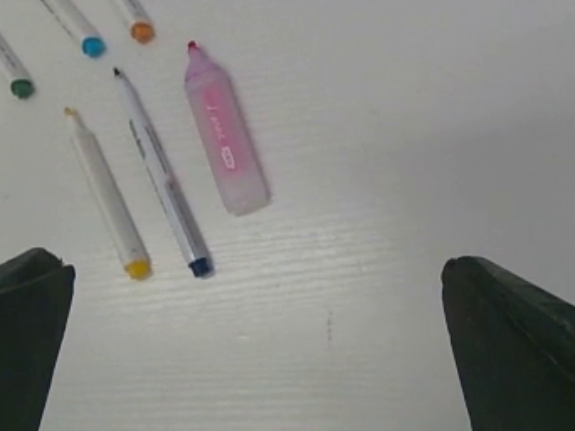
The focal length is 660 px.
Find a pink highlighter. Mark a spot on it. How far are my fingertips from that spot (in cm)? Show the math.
Where the fingertips would meet: at (253, 268), depth ≈ 14.9 cm
Pink highlighter: at (219, 118), depth ≈ 35.8 cm
Forward = object depth - fingertip depth = 35.8 - 14.9 = 20.9 cm
Right of the fingertips ≈ -2.2 cm
Down from the fingertips ≈ -5.4 cm
Total distance = √(forward² + right² + down²) = √(20.9² + (-2.2)² + (-5.4)²) = 21.7 cm
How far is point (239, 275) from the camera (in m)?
0.346
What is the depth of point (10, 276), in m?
0.119
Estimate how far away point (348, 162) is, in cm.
34.6
